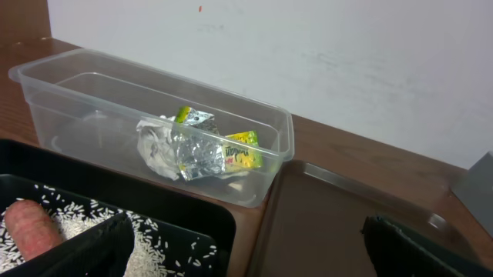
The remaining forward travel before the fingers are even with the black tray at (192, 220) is 0.134 m.
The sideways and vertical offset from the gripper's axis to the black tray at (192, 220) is 0.060 m to the left and 0.127 m down.
